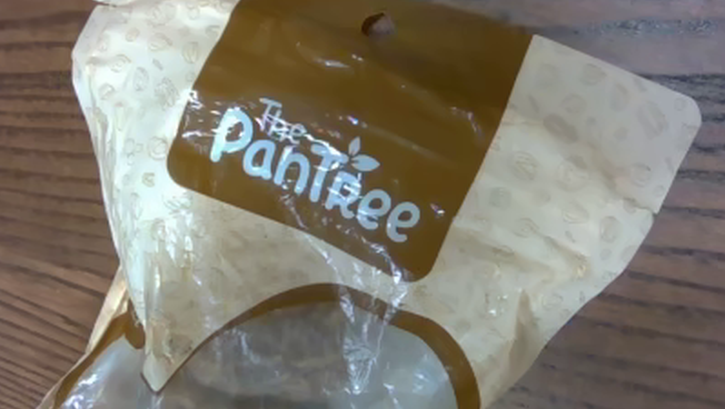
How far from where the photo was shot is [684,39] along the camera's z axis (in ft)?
0.479

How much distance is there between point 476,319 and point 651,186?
2.05 inches

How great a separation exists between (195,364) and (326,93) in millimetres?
75

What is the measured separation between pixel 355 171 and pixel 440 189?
20 millimetres

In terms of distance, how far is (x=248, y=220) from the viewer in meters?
0.142

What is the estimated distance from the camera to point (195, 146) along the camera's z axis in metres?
0.140

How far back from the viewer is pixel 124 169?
0.468 feet

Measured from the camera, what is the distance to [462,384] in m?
0.153

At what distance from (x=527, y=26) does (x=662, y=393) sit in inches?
3.98

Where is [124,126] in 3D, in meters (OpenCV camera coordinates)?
(-0.060, -0.020, 0.144)

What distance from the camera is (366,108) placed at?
140mm

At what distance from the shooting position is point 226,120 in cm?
14.0

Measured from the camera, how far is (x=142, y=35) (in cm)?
14.7

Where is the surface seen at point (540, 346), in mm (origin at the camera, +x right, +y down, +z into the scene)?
(48, 38, 162)

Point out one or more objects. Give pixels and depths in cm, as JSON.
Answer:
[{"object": "bag", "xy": [347, 229], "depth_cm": 14.2}]
